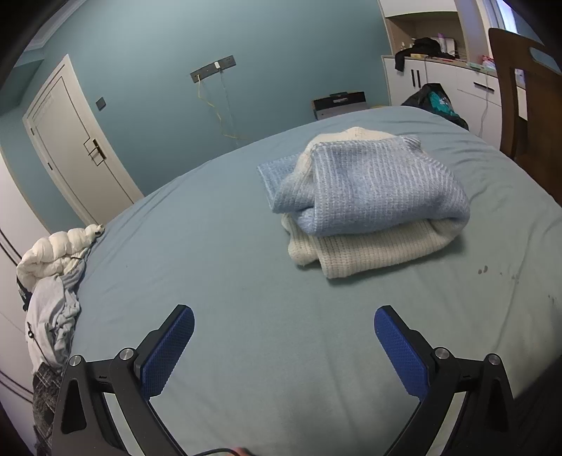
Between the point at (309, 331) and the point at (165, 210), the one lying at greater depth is the point at (165, 210).
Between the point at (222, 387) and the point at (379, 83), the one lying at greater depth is the point at (379, 83).
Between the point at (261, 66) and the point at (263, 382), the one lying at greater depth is the point at (261, 66).
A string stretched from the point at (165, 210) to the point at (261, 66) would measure 147 centimetres.
